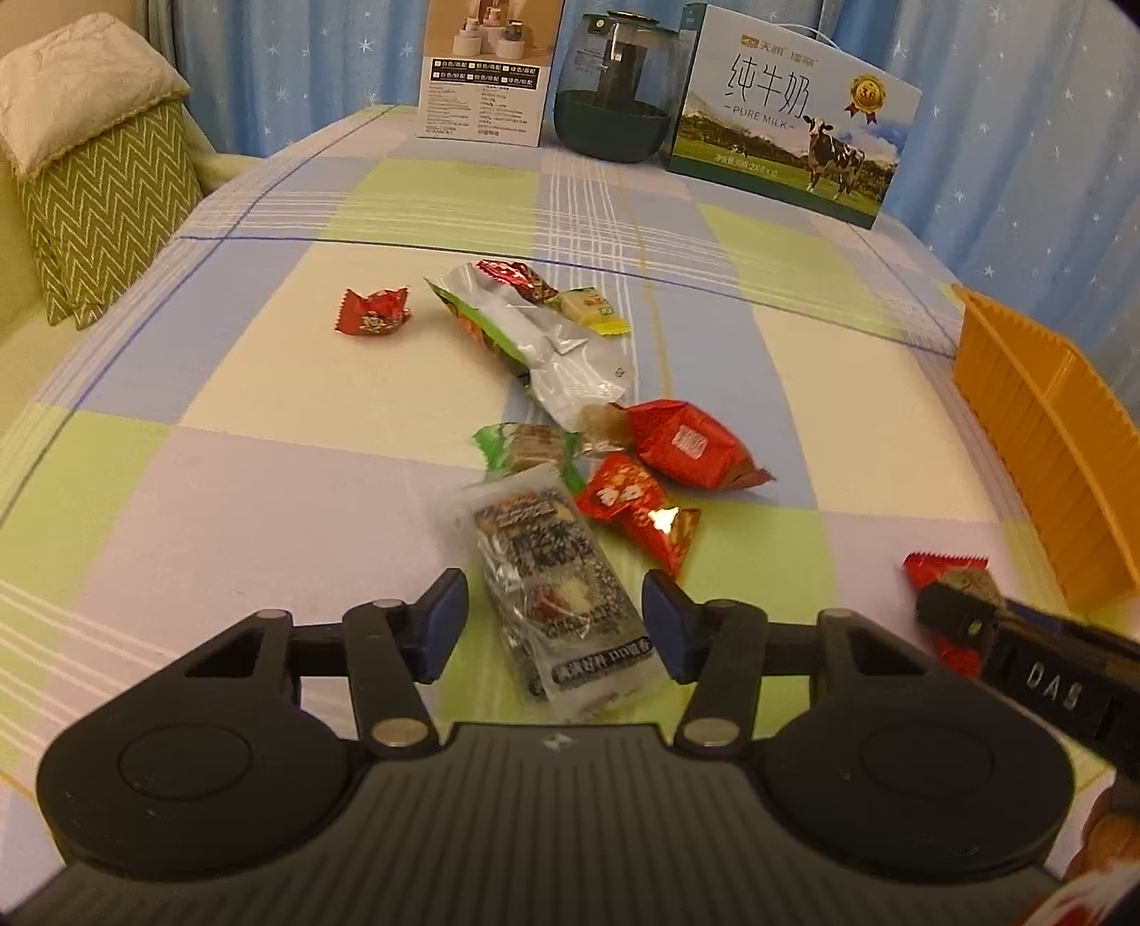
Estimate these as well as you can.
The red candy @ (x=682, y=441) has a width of 1.1 inches.
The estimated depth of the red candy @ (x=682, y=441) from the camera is 7.8 inches.
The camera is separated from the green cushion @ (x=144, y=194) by 27.6 inches.
